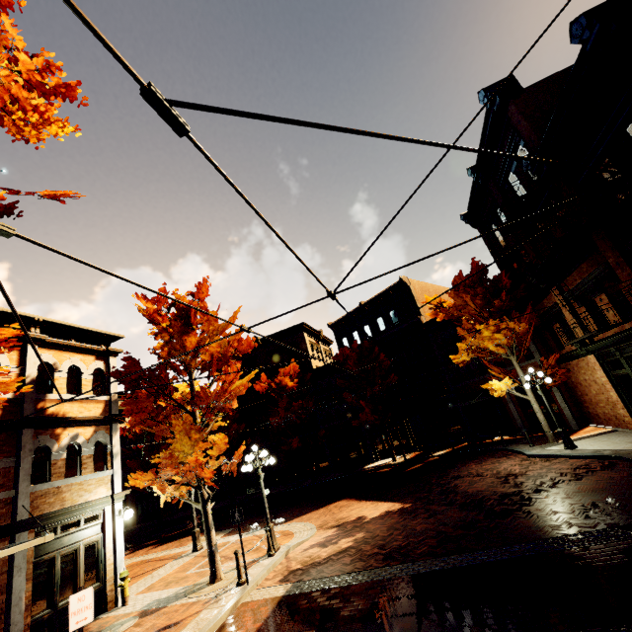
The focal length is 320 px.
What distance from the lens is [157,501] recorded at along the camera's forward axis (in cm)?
2992

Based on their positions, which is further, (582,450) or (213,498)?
(213,498)

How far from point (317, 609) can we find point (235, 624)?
208 centimetres

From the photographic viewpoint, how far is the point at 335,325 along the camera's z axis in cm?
3444

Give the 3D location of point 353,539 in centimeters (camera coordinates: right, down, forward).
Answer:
(127, 766, 1082)

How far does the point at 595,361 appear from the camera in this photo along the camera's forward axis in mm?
14312

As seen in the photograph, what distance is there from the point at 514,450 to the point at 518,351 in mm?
5525

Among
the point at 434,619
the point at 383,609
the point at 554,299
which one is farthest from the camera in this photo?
the point at 554,299

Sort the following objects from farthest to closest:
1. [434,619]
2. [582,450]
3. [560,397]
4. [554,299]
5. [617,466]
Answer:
[560,397] → [554,299] → [582,450] → [617,466] → [434,619]

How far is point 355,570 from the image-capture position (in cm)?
844

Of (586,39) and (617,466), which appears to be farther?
(617,466)

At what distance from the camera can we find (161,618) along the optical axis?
863cm

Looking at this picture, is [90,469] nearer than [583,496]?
No

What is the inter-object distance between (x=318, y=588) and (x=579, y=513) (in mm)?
6910

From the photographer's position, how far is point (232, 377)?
11.3 meters

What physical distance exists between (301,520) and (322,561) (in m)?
6.48

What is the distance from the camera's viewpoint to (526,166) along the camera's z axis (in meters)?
12.8

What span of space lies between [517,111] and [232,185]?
1619 centimetres

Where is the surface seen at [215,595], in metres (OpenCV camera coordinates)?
(-2.86, 8.00, 9.03)

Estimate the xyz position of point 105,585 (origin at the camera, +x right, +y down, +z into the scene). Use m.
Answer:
(-6.97, 8.90, 10.45)

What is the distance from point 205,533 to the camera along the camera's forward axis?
1051 cm

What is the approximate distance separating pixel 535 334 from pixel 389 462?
14.5m

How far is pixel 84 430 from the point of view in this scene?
11523 mm
